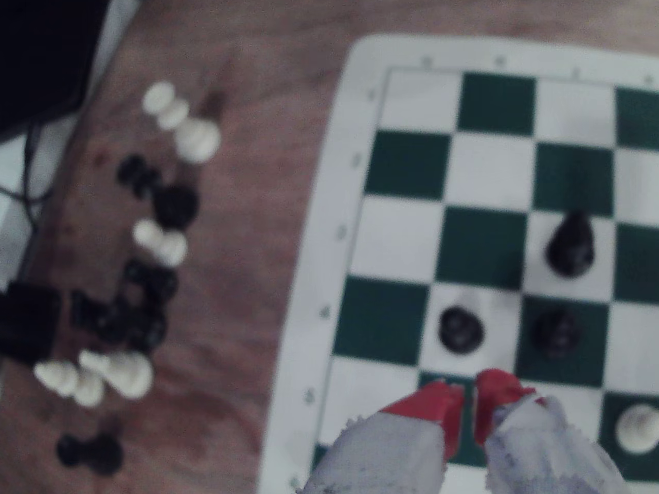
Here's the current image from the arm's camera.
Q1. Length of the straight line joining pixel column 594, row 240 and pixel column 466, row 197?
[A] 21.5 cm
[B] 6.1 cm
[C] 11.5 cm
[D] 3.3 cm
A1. [B]

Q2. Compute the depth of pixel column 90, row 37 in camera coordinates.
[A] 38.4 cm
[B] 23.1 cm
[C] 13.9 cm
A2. [A]

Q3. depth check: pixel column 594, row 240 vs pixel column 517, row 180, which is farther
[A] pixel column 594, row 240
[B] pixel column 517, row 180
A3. [B]

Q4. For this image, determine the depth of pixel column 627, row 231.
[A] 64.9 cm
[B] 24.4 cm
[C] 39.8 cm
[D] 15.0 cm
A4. [B]

